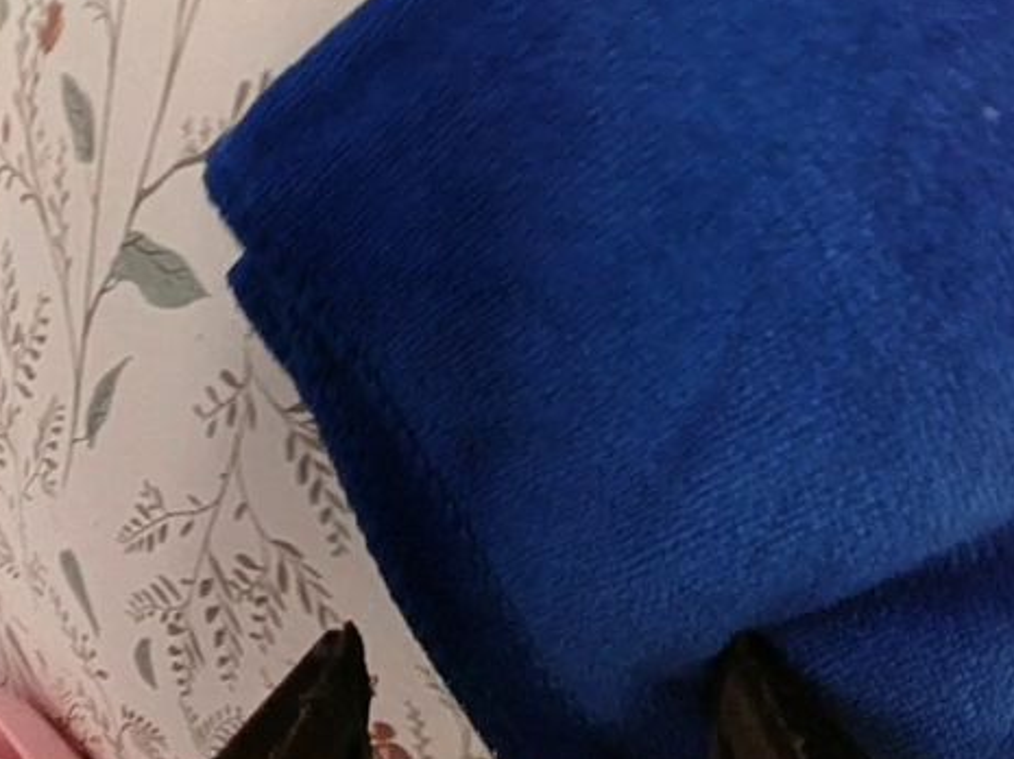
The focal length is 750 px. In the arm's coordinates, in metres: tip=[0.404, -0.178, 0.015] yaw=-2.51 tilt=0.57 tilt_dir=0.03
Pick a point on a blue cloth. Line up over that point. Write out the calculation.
Blue cloth: at (744, 238)
Going straight down, the gripper lands at: (559, 644)
Gap right in the picture ≈ 0.022 m
Gap up in the picture ≈ 0.058 m
Picture right, in the arm's axes = (cos(yaw), sin(yaw)) = (cos(-2.51), sin(-2.51)) = (-0.807, -0.590)
Picture up, in the arm's axes = (-sin(yaw), cos(yaw)) = (0.590, -0.807)
Move = gap right × picture right + gap up × picture up = 0.022 × (-0.807, -0.590) + 0.058 × (0.590, -0.807) = (0.016, -0.060) m
Goal = tip + move = (0.404, -0.178) + (0.016, -0.060) = (0.420, -0.238) m
Distance to move = √(0.016² + (-0.060)²) = 0.062 m
Lined up before the move (within 0.02 m)? 0.062 ≥ 0.02, so no
